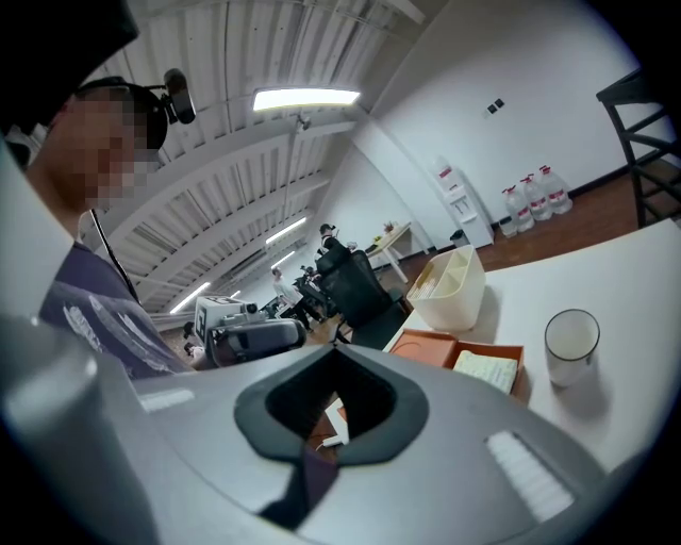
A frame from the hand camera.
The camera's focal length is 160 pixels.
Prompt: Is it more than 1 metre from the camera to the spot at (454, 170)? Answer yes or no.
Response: yes

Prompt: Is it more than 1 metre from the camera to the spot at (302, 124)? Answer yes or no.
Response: yes

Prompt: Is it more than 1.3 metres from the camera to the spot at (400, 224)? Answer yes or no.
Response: yes

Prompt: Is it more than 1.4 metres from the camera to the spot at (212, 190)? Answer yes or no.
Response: yes

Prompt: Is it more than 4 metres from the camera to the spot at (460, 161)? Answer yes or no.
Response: no

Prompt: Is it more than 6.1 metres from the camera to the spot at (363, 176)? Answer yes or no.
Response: no

